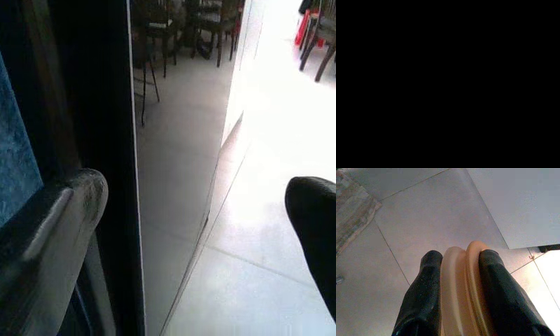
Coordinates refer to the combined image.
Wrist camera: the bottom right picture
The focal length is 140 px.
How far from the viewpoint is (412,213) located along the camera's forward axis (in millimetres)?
656

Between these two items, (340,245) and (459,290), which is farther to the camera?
(340,245)

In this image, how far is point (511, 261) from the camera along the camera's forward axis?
2.254 ft

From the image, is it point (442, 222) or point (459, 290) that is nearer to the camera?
point (459, 290)

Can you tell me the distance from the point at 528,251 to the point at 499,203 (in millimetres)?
293

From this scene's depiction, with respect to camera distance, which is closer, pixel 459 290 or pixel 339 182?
pixel 459 290

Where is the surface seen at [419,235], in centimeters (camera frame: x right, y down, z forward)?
(-13.8, -7.4, 65.5)

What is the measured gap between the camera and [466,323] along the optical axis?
6.1 centimetres

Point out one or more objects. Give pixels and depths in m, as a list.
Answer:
- woven mat (353, 210): 0.630 m

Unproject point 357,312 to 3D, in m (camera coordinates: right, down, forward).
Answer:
(-0.414, 0.270, 0.626)

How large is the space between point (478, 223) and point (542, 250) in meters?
0.357

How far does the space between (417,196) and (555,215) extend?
0.543 metres

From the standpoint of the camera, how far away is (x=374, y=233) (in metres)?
0.648

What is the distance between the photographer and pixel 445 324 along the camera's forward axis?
61 millimetres

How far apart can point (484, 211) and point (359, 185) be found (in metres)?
0.585

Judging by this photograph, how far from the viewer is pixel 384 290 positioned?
639 mm

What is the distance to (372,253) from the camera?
645 millimetres

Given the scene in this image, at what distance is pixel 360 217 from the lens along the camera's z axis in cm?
63.3
